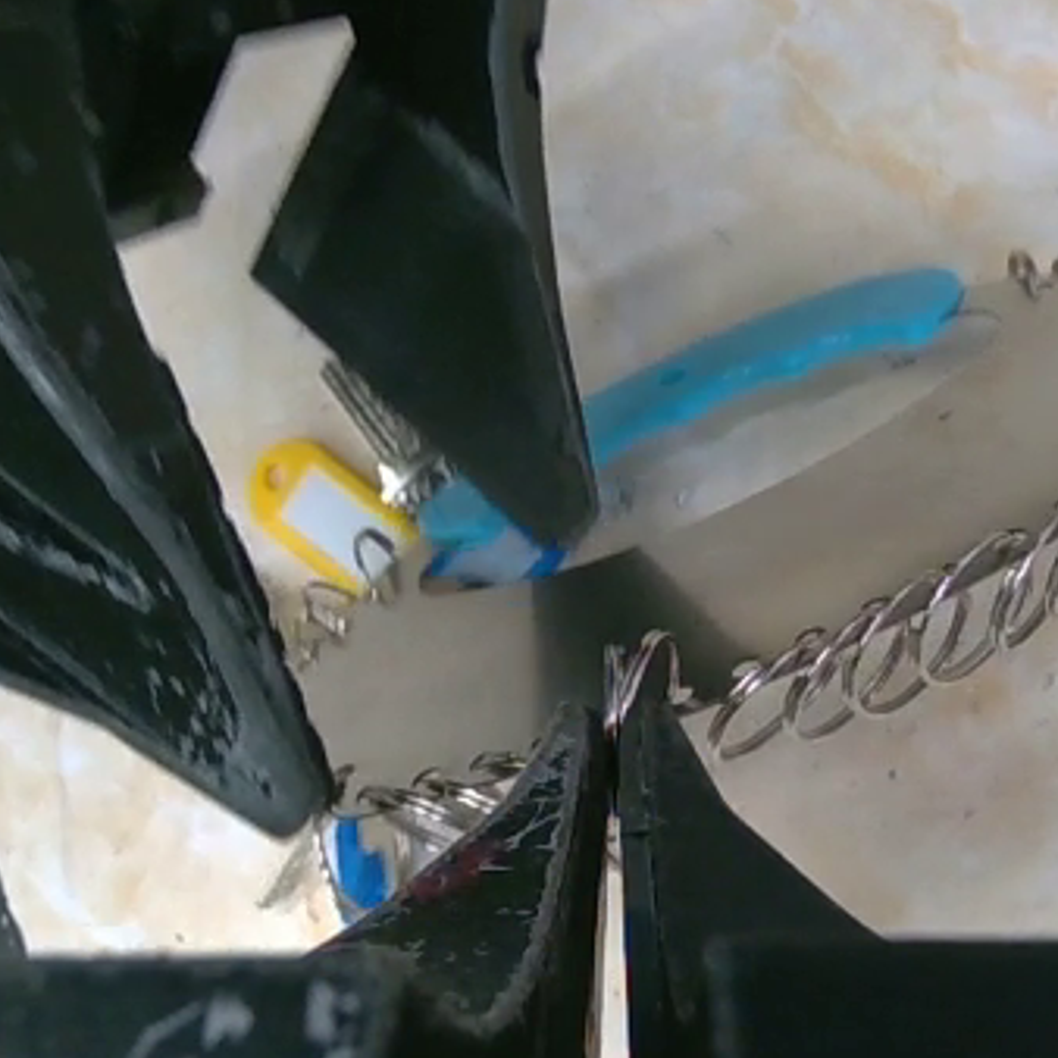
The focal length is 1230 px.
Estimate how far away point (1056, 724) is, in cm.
24.3
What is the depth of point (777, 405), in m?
0.260
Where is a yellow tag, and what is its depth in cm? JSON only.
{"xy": [320, 511], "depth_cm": 27.2}
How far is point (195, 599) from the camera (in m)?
0.136
